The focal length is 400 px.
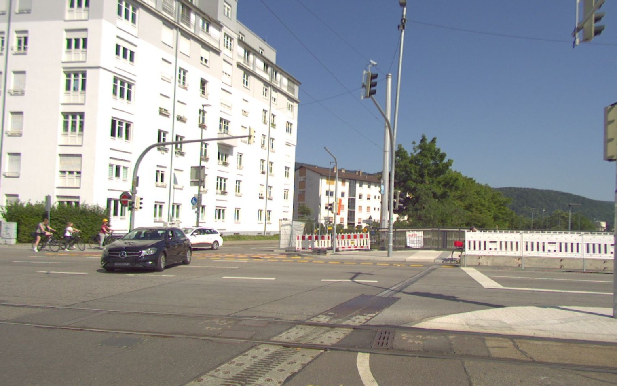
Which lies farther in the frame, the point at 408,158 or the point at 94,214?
the point at 408,158

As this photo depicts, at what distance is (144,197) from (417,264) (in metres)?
21.9

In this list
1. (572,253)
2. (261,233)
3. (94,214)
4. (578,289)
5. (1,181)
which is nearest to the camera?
(578,289)

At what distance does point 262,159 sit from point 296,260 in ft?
90.4

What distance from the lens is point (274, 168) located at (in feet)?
160

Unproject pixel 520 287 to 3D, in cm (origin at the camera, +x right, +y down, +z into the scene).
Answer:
(591, 257, 1101)

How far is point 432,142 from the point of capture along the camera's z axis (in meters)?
40.0

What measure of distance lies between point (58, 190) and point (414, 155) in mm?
32249

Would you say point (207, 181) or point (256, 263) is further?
point (207, 181)

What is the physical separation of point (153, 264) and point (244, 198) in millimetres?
30466

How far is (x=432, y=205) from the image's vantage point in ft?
110

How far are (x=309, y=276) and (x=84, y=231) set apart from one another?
19506 millimetres

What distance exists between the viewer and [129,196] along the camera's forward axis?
98.7 ft

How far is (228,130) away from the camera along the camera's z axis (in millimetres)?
40947

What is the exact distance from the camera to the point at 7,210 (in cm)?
2656

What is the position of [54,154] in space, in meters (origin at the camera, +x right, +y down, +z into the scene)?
(-17.40, -2.57, 28.18)

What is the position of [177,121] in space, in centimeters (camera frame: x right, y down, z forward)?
(-1103, -583, 3448)

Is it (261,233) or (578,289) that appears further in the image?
(261,233)

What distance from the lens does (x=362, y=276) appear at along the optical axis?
1326 centimetres

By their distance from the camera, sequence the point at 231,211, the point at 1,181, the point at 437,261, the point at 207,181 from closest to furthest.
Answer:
the point at 437,261
the point at 1,181
the point at 207,181
the point at 231,211

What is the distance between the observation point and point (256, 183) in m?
45.3

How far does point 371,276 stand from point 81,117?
24.6 metres

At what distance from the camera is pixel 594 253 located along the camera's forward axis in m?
15.2
